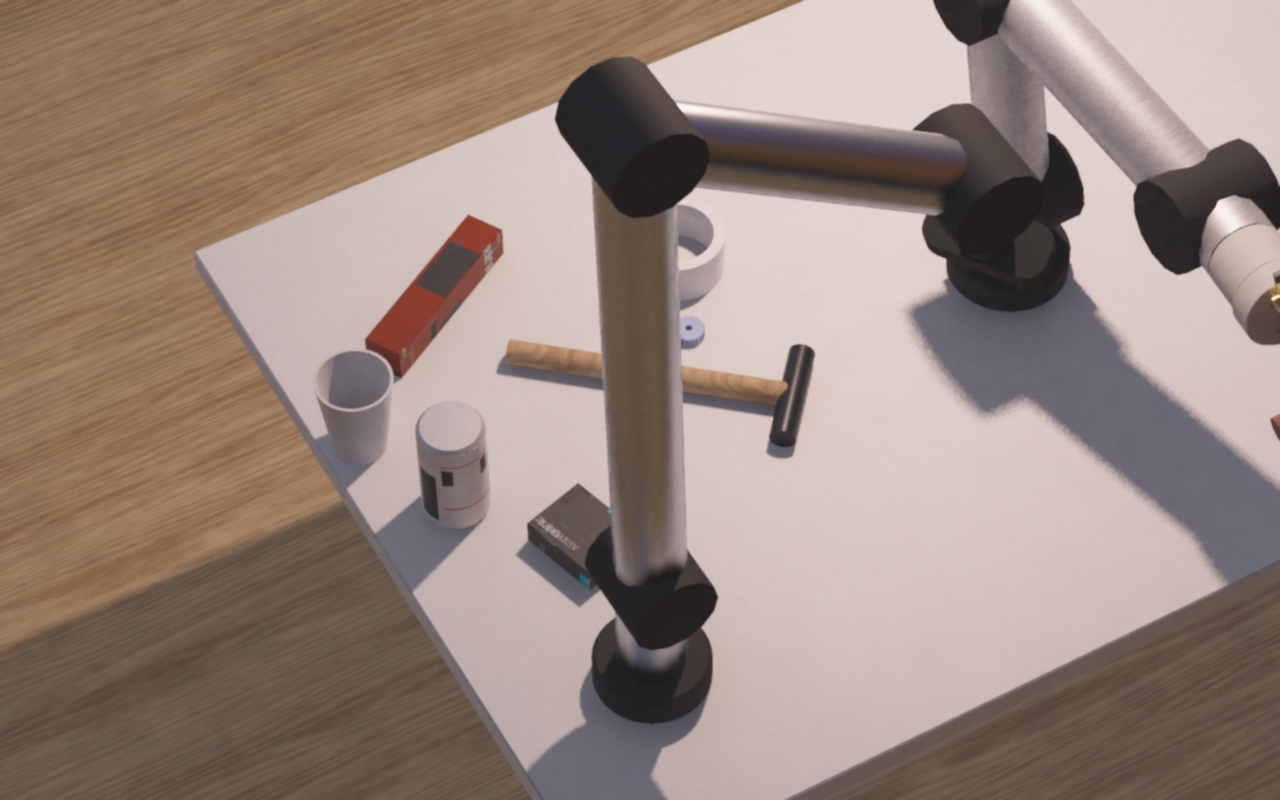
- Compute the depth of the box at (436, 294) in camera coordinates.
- 3.7 metres
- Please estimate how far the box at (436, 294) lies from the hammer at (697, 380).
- 0.3 metres
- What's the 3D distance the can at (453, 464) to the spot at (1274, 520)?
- 0.8 metres
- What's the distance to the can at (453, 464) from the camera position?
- 3.5 metres
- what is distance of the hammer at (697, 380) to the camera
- 3.6 metres
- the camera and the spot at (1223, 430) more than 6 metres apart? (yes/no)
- No
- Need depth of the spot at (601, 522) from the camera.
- 3.5 metres
